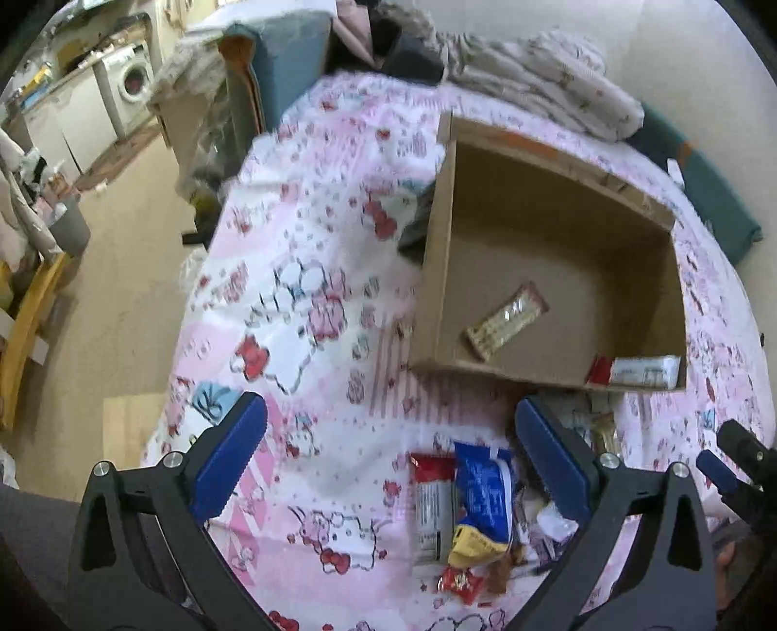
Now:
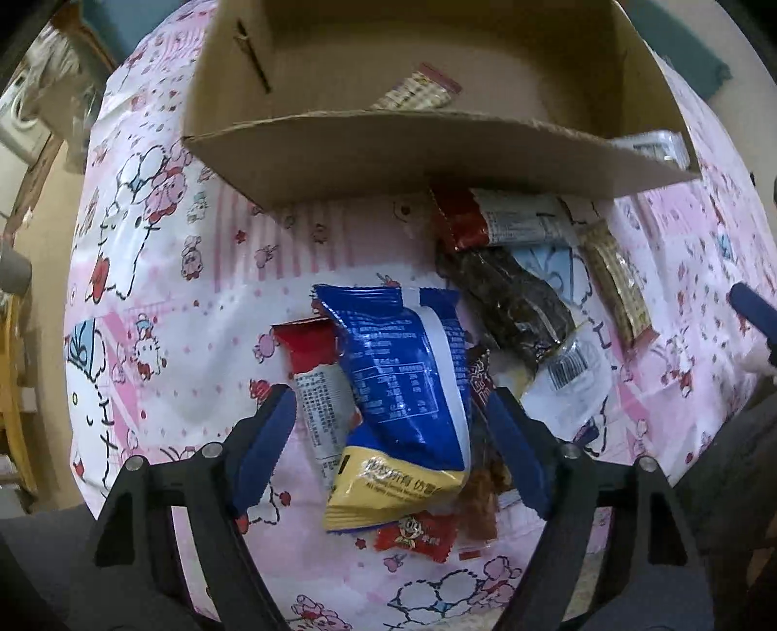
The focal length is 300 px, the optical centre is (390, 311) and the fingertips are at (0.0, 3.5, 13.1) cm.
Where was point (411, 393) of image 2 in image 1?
[493, 504]
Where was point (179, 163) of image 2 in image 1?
[338, 294]
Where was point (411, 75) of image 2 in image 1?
[521, 293]
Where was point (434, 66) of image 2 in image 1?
[536, 286]
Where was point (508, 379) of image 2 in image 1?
[532, 504]
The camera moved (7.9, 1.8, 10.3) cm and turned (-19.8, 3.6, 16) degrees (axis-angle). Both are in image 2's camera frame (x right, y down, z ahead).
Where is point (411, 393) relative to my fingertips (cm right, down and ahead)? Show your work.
Same point in image 1: (493, 504)
Lens distortion: too large to triangulate
Depth ≈ 10.4 cm
Right of the camera ≈ 0.8 cm
Down from the camera ≈ 3.0 cm
Offset = (right, down, depth) - fingertips = (0.8, 3.0, 10.4) - (0.0, 3.5, 13.1) = (0.8, -0.5, -2.7) cm
Between the fingers? maybe
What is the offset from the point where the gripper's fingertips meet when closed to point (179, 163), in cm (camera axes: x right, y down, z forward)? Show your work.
Same point in image 1: (338, 294)
Lens distortion: too large to triangulate
Depth ≈ 16.5 cm
Right of the camera ≈ -16.0 cm
Down from the camera ≈ -11.2 cm
Offset = (right, down, depth) - fingertips = (-16.0, -11.2, 16.5) - (0.0, 3.5, 13.1) = (-16.0, -14.7, 3.4) cm
Between the fingers? no
